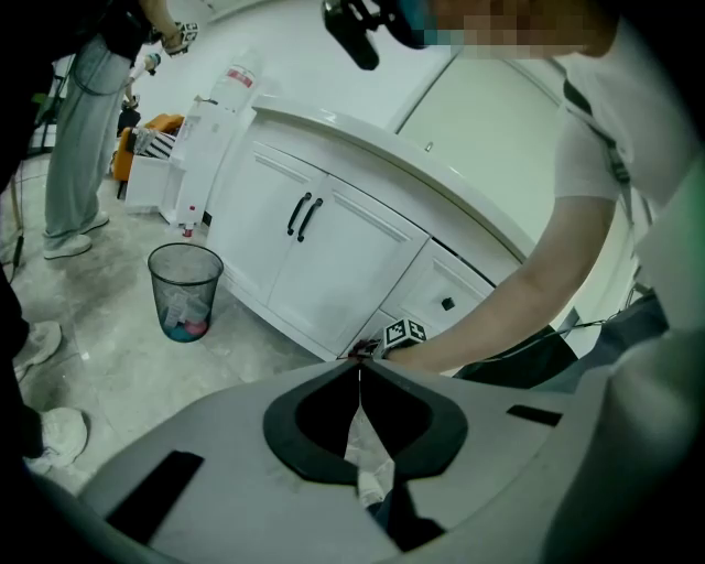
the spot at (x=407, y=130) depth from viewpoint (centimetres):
78
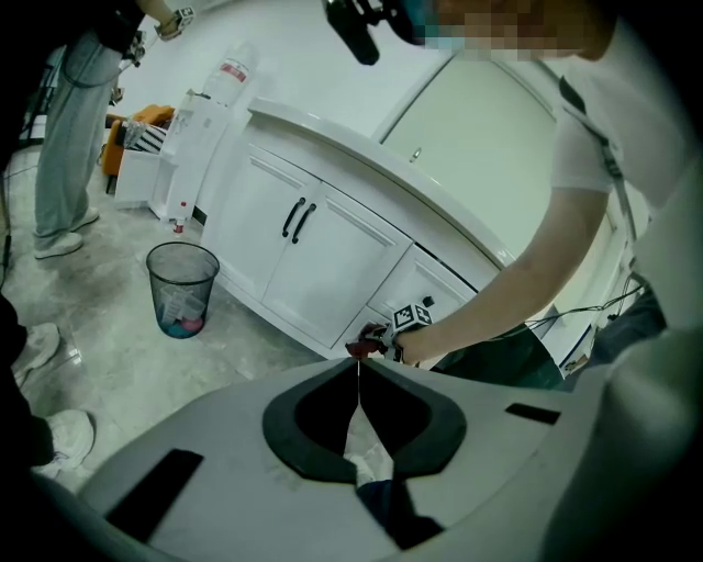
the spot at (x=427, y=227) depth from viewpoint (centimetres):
40
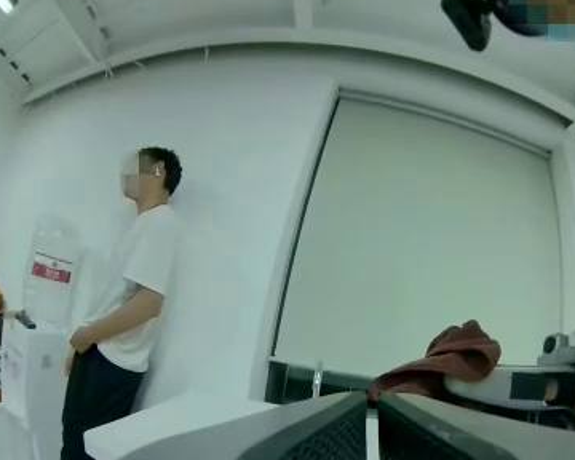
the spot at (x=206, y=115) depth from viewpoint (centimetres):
144
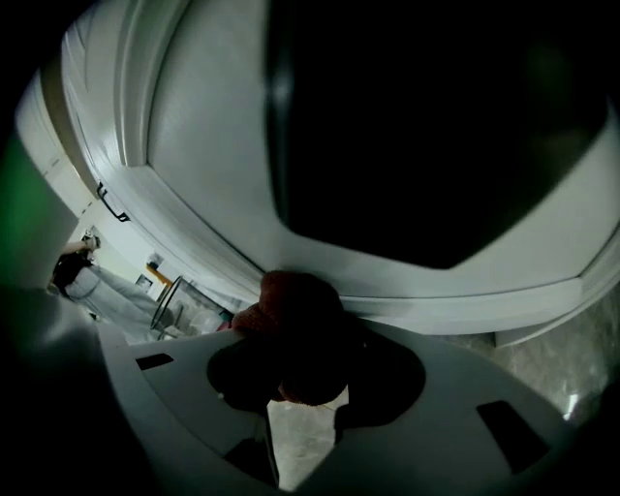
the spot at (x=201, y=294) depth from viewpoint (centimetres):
53
